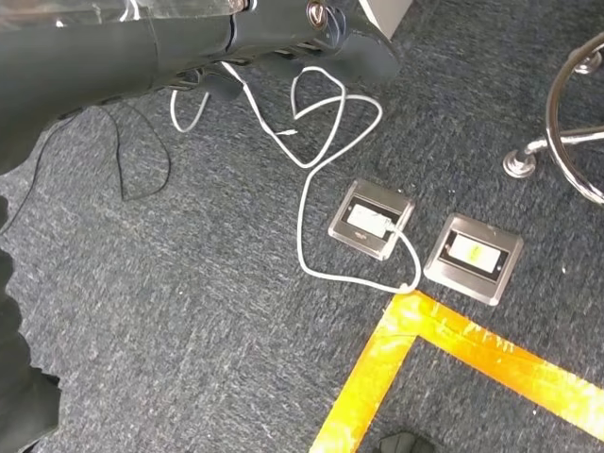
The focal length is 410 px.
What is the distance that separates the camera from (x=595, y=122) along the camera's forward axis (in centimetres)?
69.5

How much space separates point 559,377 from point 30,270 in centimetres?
109.7

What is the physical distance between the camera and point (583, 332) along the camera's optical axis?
1.995 ft

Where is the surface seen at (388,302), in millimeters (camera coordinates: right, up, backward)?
(149, -131, -705)

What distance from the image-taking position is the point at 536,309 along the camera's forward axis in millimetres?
635

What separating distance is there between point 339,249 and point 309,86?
372 millimetres

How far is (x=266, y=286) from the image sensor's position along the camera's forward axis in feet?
2.550

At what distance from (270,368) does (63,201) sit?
0.675 m

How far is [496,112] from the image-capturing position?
2.436 ft

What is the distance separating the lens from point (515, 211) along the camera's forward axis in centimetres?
68.5

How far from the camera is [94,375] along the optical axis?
32.73 inches

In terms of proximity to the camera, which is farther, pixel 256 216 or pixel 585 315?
pixel 256 216

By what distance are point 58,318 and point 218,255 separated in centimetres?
40.7

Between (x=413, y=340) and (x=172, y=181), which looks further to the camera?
(x=172, y=181)

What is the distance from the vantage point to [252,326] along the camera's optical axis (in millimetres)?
764

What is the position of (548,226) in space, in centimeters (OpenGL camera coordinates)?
(40.2, 0.1, -66.3)

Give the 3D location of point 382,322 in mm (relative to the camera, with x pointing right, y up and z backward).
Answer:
(138, -164, -699)

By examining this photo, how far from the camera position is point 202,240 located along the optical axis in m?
0.846

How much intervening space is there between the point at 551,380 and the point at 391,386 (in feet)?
0.771

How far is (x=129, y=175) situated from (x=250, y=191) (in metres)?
0.325

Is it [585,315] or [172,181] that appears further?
[172,181]
